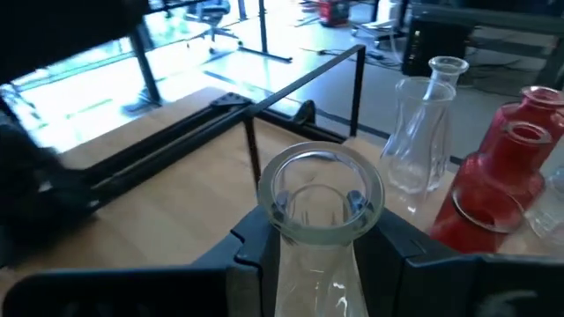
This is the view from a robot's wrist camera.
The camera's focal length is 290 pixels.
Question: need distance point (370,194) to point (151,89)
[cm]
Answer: ~271.0 centimeters

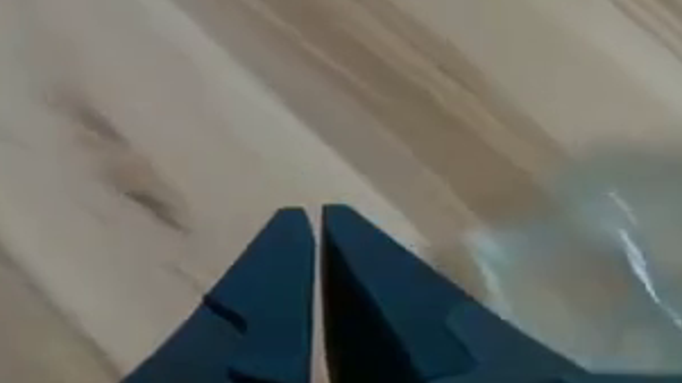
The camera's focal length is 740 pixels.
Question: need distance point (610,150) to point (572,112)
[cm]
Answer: ~1.6 centimeters

